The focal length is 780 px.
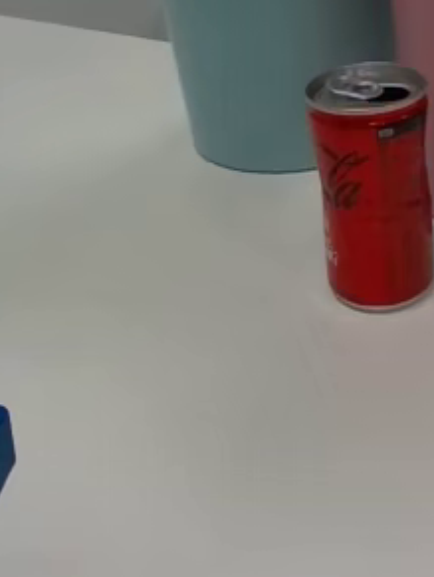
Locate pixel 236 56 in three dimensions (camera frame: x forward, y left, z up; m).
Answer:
(0.446, -0.011, 0.136)

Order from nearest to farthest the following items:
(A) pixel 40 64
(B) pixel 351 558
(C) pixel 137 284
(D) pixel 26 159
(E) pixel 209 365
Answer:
(B) pixel 351 558 → (E) pixel 209 365 → (C) pixel 137 284 → (D) pixel 26 159 → (A) pixel 40 64

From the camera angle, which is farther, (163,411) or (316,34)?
(316,34)

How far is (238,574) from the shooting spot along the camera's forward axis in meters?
0.27

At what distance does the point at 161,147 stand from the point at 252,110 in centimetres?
10.2

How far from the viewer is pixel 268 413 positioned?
0.32 meters

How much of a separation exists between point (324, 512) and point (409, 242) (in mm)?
124

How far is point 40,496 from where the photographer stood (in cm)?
31.1

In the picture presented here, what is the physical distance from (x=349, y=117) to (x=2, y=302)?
21.5 centimetres

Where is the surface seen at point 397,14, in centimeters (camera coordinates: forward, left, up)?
(37.1, -9.0, 13.7)

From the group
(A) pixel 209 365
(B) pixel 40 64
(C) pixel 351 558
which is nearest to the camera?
(C) pixel 351 558

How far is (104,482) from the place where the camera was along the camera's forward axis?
31.0 centimetres

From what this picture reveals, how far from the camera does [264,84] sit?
1.480ft

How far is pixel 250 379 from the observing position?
0.34 m

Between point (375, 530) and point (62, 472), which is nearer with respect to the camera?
point (375, 530)

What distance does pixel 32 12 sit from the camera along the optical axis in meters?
1.62

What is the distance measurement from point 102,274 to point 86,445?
0.12 m

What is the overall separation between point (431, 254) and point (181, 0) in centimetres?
21.4

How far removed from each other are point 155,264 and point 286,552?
0.20 meters

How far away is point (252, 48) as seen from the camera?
0.44 m

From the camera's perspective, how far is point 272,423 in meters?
0.32

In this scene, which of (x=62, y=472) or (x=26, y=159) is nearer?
(x=62, y=472)

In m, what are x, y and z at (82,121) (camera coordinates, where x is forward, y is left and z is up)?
(0.609, 0.104, 0.130)
